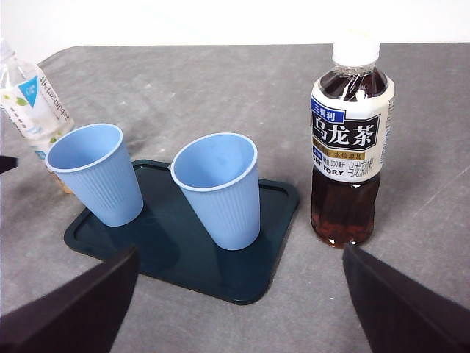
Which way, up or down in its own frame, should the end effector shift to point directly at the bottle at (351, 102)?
Up.

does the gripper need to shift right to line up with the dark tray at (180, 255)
Nope.

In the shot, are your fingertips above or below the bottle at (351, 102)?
Below.

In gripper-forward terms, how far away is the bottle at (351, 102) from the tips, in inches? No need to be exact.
5 in.

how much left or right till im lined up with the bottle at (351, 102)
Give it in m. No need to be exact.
0.07 m right.

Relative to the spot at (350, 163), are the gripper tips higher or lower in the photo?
Lower.

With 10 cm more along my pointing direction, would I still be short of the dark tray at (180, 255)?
Yep.

